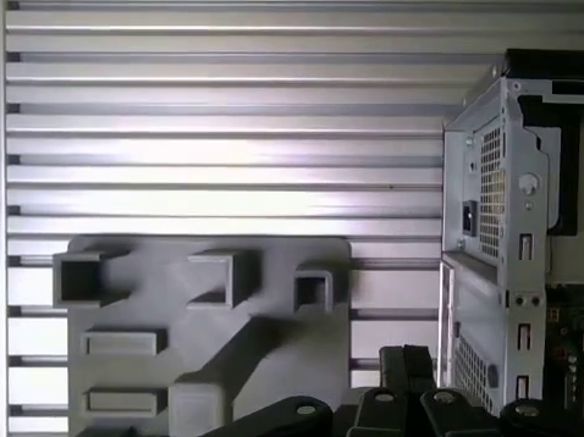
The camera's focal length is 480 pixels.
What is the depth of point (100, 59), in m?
0.371
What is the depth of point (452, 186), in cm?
35.9
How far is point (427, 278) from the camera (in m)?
0.373
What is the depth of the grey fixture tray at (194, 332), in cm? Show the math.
Actual size ≈ 21.6 cm
Edges: (69, 360), (347, 360)
Size in pixels = 347 − 69 = 278 px
Distance from the camera = focal length × actual size ÷ size in pixels = 480 × 21.6 ÷ 278 = 37.3 cm
